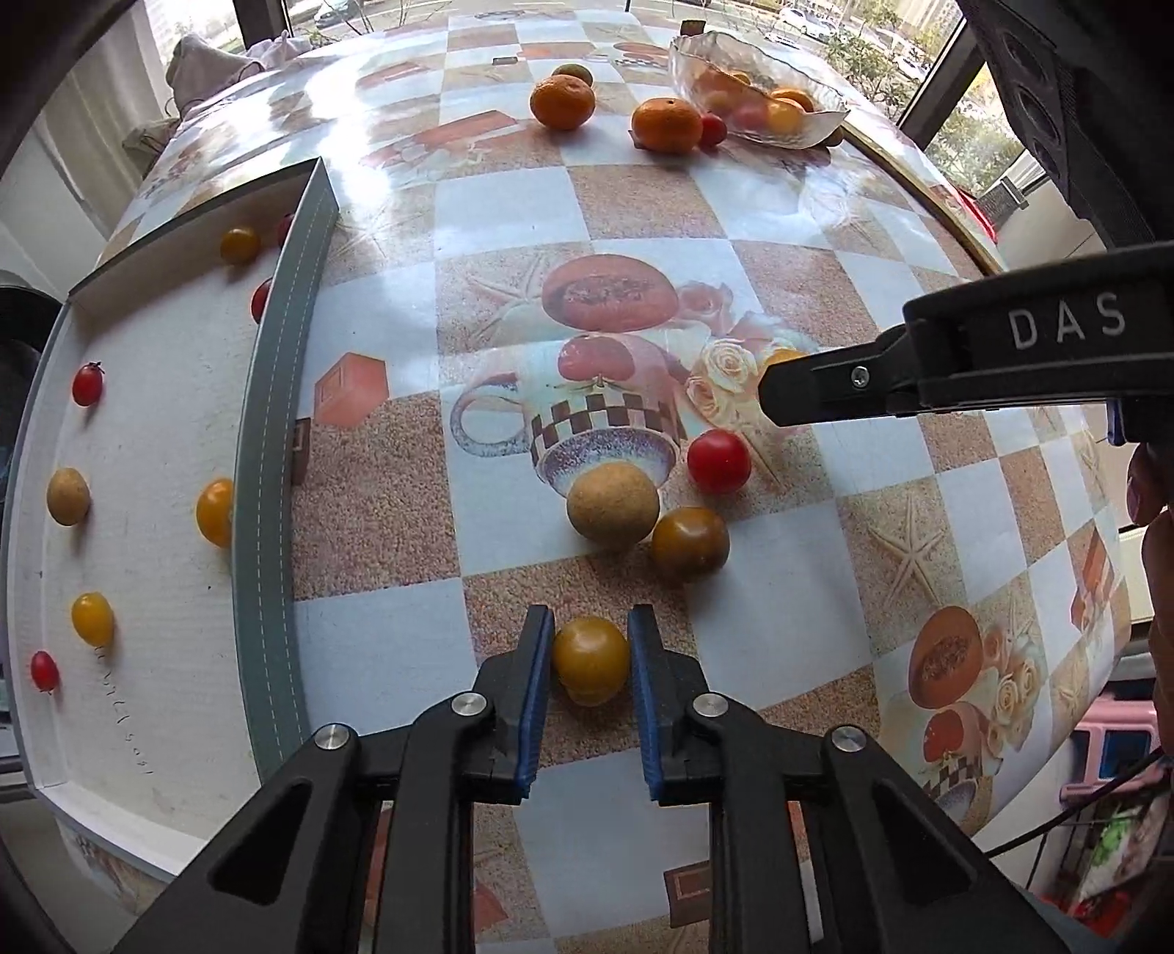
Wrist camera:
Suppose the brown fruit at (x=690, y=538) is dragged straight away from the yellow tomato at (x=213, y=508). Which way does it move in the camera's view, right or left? Right.
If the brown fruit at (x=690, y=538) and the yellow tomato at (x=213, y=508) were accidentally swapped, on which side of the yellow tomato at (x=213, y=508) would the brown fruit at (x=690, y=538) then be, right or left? Left.
